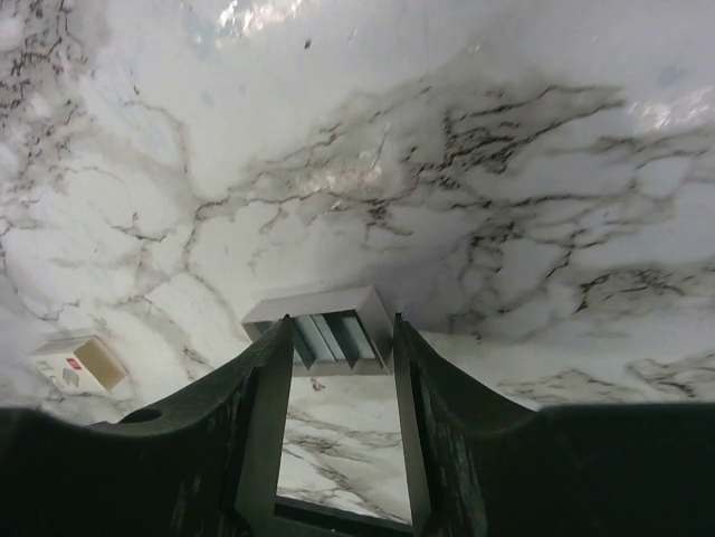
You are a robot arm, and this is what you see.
Prompt: Would you say point (152, 110) is behind point (594, 95), depth-wise, from the camera's view?
Response: yes

Prompt: Would you say point (65, 327) is behind point (264, 31), depth-wise, from the camera's view?
Response: yes

Prompt: Would you say point (206, 157) is behind point (484, 228), depth-wise, from the camera's view?
Response: yes

Prompt: From the camera, how far is point (456, 253) in mm?
Response: 131

